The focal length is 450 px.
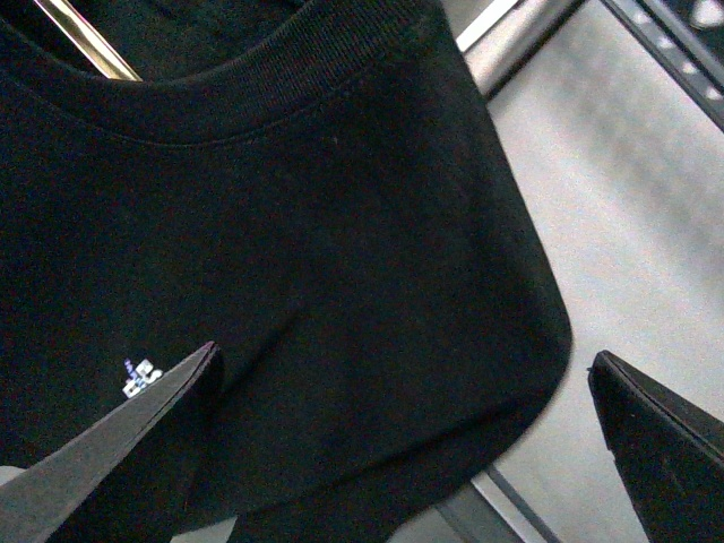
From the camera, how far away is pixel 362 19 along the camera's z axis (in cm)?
9.3

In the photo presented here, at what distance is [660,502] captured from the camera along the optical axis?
0.080 m

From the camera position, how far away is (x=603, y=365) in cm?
9.7

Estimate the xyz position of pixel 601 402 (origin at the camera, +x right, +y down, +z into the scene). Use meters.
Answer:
(0.051, 0.026, 0.095)

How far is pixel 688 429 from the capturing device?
0.074 m

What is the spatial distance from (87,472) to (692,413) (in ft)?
0.319

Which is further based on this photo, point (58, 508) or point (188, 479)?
point (188, 479)

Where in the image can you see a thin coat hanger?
[85, 39]

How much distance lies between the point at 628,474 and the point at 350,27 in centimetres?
10.6

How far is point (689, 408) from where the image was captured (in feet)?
0.261

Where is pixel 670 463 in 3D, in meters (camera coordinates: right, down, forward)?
(0.054, 0.032, 0.078)

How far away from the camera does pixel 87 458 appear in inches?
2.54

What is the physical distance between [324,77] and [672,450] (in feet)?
0.328

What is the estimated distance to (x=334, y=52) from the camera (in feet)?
0.322

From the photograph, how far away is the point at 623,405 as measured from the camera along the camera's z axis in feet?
0.292
